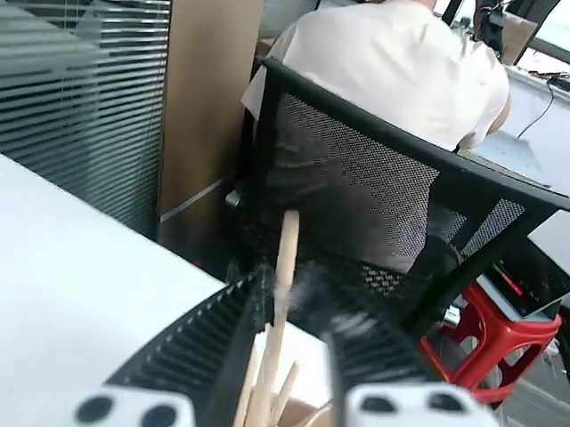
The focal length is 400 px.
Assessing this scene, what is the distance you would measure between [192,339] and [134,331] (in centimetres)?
35.3

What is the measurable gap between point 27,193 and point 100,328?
227 mm

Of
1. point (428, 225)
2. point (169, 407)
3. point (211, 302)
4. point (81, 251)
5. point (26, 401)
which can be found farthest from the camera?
point (428, 225)

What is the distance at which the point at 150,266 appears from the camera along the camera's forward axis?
48.4 centimetres

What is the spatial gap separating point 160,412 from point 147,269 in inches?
17.03

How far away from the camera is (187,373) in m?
0.087

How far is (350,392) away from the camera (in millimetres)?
80

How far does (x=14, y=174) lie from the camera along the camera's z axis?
20.66 inches

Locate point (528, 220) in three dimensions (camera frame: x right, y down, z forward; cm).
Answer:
(34.2, 0.9, 58.5)

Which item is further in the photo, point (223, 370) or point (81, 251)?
point (81, 251)

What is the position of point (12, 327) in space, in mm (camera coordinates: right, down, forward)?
(-257, 105, 369)

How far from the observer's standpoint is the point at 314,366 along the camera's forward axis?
17.66 inches

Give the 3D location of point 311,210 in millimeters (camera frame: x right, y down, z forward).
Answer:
(35, -7, 756)

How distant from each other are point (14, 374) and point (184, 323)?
33.2 cm

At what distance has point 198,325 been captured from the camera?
0.336 ft

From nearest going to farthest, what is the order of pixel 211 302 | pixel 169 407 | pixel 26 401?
pixel 169 407 < pixel 211 302 < pixel 26 401

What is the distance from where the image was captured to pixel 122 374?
0.084 metres

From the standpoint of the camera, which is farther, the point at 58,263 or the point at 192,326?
the point at 58,263

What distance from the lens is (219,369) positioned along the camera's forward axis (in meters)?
0.089

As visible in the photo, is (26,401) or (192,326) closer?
(192,326)

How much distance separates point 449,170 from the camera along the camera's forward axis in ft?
1.960

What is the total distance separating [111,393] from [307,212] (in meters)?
0.688

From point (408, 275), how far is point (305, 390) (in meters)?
0.383
